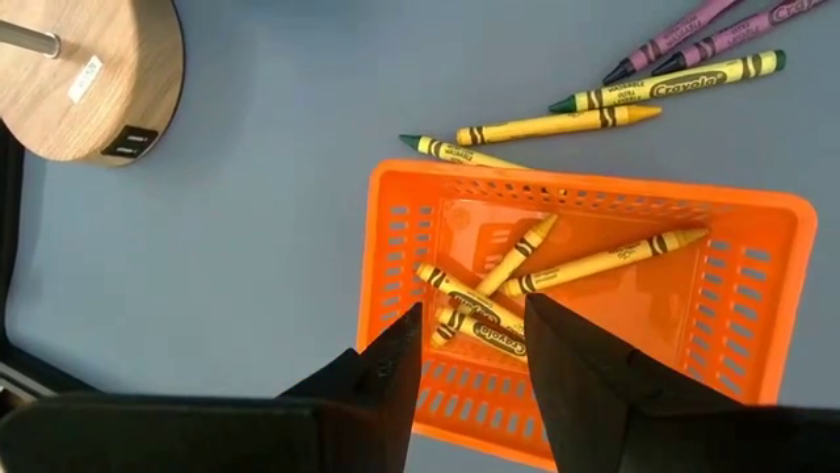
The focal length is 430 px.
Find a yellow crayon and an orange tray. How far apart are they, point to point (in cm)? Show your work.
Yellow crayon: at (672, 241), depth ~ 18.5 cm
Orange tray: at (698, 304), depth ~ 18.9 cm
Offset in the image plane ~ 3.2 cm
Depth offset = 18.9 - 18.5 = 0.4 cm
Straight-line distance = sqrt(offset in the image plane**2 + depth offset**2) = sqrt(3.2**2 + 0.4**2) = 3.2 cm
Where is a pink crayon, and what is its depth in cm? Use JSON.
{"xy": [696, 20], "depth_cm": 17.8}
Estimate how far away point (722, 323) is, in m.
0.17
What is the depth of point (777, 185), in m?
0.18
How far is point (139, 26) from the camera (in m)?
0.24
